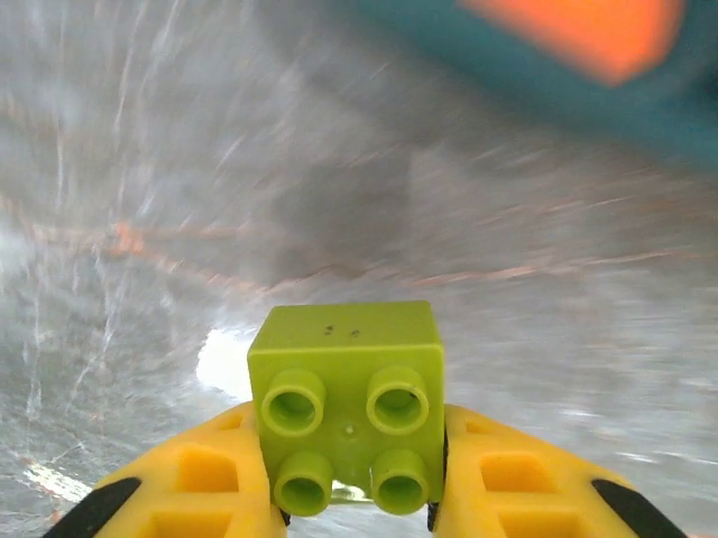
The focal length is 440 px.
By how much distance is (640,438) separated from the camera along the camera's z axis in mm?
143

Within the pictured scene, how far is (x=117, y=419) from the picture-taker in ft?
0.459

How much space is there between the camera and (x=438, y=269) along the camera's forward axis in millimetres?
132

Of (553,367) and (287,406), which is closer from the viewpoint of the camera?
(287,406)

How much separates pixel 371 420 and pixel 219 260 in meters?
0.082

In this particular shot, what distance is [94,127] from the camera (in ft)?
0.403

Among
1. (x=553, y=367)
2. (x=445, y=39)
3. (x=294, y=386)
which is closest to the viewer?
(x=294, y=386)

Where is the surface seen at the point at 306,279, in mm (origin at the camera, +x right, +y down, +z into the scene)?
(-17, 4, 132)

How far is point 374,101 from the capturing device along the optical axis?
0.122 meters

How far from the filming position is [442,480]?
6.3cm

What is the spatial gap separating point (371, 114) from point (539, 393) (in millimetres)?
101

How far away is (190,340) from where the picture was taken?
13.5 cm

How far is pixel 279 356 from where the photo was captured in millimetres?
70

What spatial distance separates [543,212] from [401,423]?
0.284 ft

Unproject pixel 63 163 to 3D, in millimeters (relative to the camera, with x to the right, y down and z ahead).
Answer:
(-86, -29, 125)

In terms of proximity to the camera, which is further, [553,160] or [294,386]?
[553,160]

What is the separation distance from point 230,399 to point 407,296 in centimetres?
6.5

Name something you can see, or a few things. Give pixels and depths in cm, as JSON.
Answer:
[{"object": "lime brick", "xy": [347, 387], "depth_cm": 7.0}]
